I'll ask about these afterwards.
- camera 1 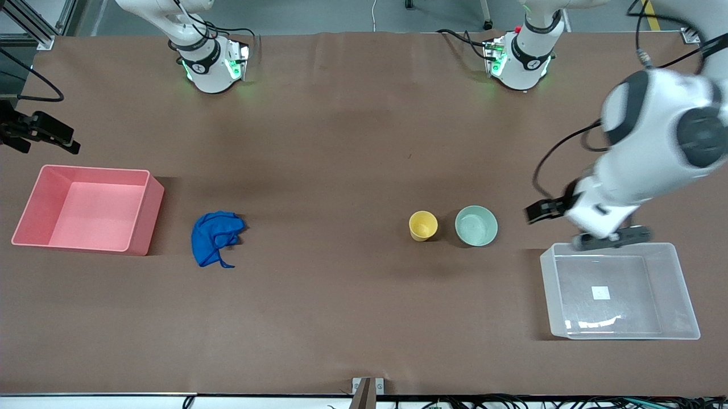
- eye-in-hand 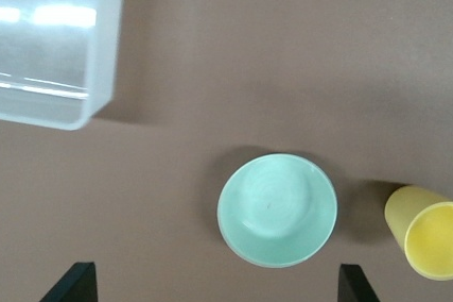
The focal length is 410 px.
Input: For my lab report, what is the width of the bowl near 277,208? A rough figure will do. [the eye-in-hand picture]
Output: 12 centimeters
